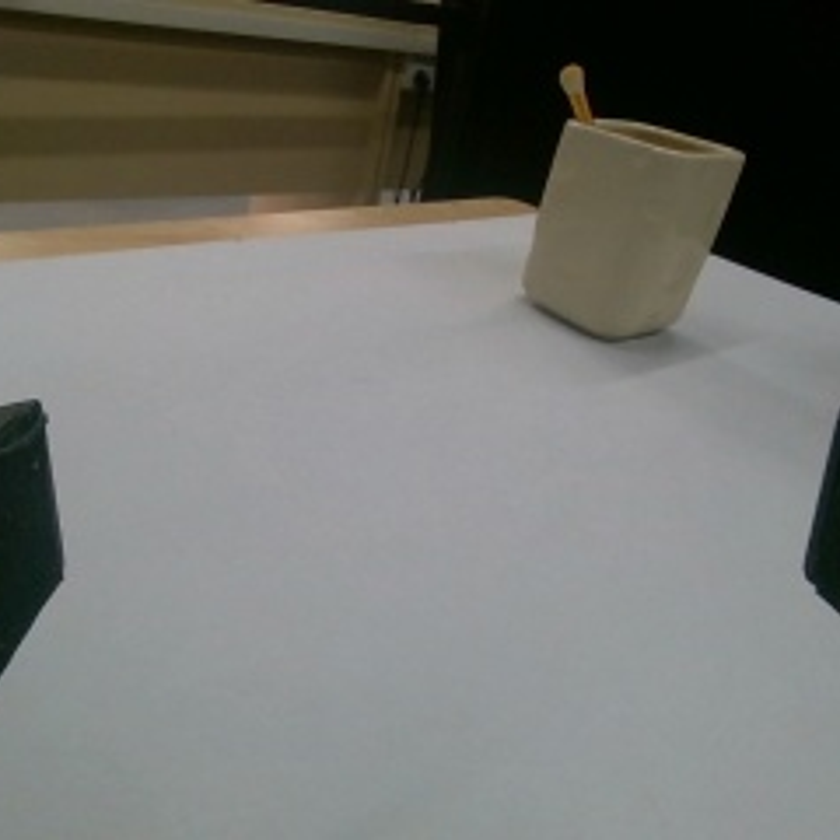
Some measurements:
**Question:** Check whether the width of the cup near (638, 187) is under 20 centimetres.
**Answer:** yes

